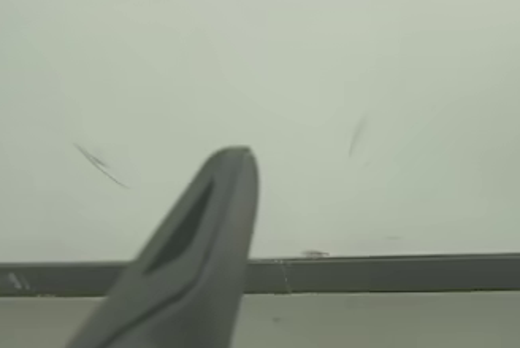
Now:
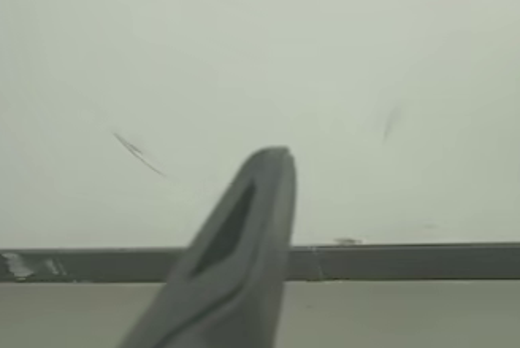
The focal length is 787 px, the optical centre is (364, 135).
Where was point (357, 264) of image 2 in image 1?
[324, 277]
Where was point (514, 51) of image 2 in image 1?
[478, 65]
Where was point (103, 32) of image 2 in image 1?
[65, 44]
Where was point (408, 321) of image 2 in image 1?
[375, 335]
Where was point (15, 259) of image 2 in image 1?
out of view
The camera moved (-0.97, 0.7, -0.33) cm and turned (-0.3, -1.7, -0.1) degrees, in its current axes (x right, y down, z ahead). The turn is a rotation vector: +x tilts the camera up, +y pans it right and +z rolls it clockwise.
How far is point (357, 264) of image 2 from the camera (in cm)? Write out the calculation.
Match in image 1: (324, 277)
Lens distortion: small
Without the rotation = (324, 277) rotated by (0.3, 1.7, 0.1) degrees = (347, 273)
Parallax in x = 347 - 357 = -10 px
Pixels from centre = 347 - 364 = -17 px
Depth = (focal length * move right - pixels from centre * move ahead) / parallax = (787 * (-0.97) - (-17) * (-0.33)) / (-10) = (-763.39 - 5.61) / (-10) = -769 / (-10) = 76.9 cm
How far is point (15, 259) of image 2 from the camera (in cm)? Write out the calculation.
Match in image 1: out of view, so can't triangulate
Depth ~ 87.5 cm
